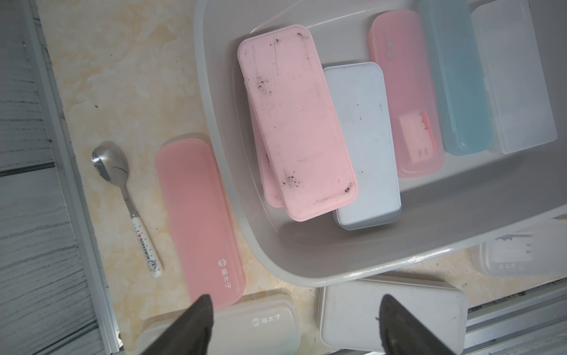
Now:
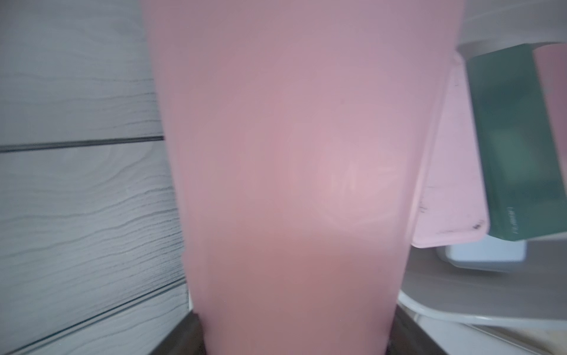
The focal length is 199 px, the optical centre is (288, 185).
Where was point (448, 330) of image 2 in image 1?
[355, 291]
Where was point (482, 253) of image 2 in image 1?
[366, 212]
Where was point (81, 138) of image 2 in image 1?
out of view
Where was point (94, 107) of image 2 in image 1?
out of view
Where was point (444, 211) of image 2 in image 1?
[316, 182]
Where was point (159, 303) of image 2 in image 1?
out of view
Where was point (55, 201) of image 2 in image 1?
out of view
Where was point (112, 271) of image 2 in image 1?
out of view
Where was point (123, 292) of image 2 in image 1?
out of view
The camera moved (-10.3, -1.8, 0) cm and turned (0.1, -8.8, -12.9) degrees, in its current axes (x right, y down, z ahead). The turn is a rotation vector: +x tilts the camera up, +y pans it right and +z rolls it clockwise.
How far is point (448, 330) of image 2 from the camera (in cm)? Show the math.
Match in image 1: (355, 291)
Lens distortion: small, but non-square pixels can throw off triangulation
Depth ≈ 24.2 cm
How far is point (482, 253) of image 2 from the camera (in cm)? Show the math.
Match in image 1: (366, 212)
Lens distortion: small
Without the rotation = (366, 212) rotated by (-0.1, 8.8, 12.9) degrees = (395, 236)
Shift in x = 395 - 482 = -87 px
Pixels from centre = 395 - 288 = 107 px
Depth = (focal length * move right - pixels from centre * move ahead) / shift = (199 * (-10.3) - 107 * 0) / (-87) = (-2049.7 - 0) / (-87) = -2049.7 / (-87) = 23.6 cm
